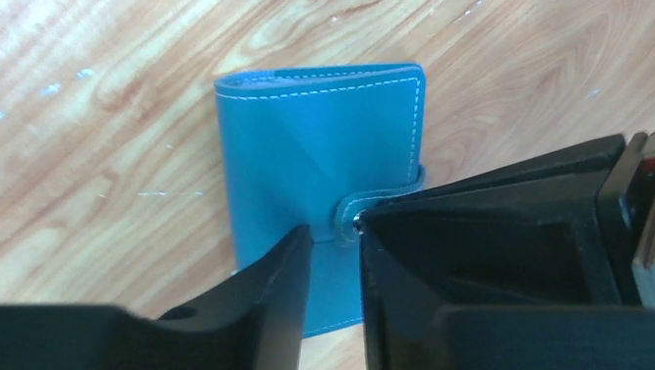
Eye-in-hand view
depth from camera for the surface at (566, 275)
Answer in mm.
98 millimetres.

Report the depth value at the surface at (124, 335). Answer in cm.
3.9 centimetres.

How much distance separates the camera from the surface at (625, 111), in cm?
21.7 centimetres.

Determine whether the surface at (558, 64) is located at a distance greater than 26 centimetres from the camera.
No.

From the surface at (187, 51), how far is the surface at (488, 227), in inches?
4.2 inches.

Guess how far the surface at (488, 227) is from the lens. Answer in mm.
108 millimetres.

